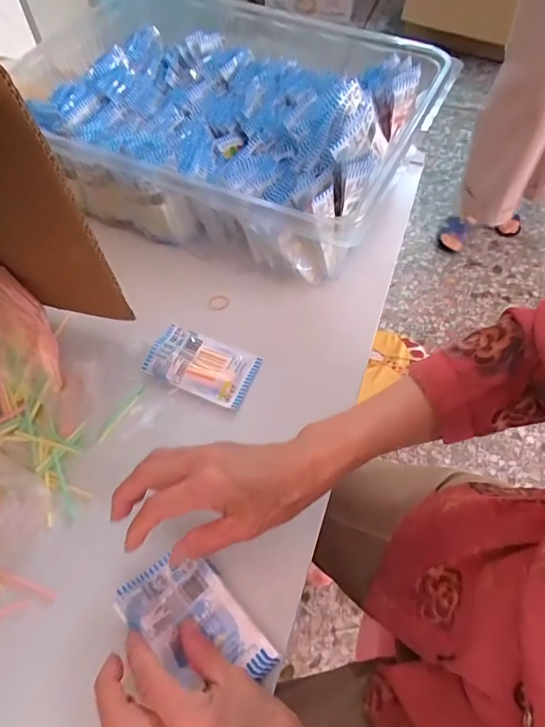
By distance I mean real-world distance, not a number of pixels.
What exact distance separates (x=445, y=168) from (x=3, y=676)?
80.33 inches

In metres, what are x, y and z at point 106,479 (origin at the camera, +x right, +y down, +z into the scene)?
(-0.145, 0.102, 0.415)

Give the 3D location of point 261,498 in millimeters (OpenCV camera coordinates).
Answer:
(-8, 91, 318)

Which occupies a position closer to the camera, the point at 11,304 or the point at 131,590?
the point at 131,590

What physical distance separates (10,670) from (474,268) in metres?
1.526

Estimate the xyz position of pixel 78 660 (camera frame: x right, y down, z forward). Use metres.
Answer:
(-0.154, 0.236, 0.374)

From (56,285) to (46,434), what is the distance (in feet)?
0.460

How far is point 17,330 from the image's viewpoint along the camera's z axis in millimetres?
446

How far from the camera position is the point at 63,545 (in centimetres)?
39.8

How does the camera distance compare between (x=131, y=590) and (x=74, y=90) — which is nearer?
(x=131, y=590)

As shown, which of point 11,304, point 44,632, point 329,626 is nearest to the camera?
point 44,632

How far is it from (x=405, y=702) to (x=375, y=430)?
0.767 feet

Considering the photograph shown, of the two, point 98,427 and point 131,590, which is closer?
point 131,590

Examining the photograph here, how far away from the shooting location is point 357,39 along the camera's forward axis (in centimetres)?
57.9

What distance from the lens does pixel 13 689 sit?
350 millimetres

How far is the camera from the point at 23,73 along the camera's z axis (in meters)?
1.224

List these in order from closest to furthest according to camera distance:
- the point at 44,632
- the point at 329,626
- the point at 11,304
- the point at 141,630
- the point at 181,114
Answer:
the point at 141,630
the point at 44,632
the point at 11,304
the point at 181,114
the point at 329,626

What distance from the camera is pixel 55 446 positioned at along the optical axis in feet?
1.381

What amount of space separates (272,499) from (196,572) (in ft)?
0.320

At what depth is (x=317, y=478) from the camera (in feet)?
1.078

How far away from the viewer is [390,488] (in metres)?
0.521

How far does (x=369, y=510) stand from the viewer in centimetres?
52.2

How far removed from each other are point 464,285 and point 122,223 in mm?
1182
